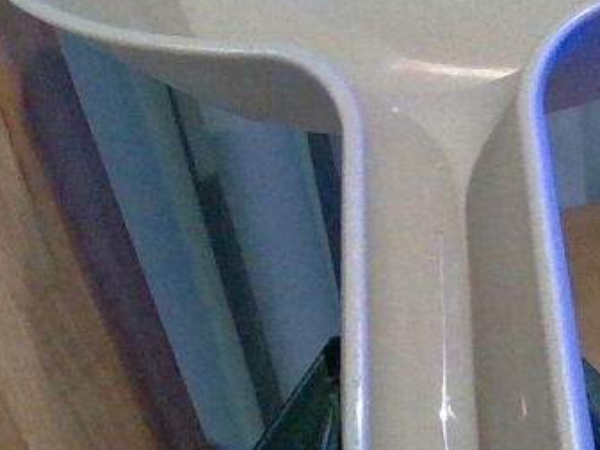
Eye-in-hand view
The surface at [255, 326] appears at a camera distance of 87 cm.
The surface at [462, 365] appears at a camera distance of 9 cm.
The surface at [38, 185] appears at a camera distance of 30 cm.
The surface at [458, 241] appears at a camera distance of 10 cm.
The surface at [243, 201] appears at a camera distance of 77 cm.
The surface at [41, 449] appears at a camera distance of 35 cm.
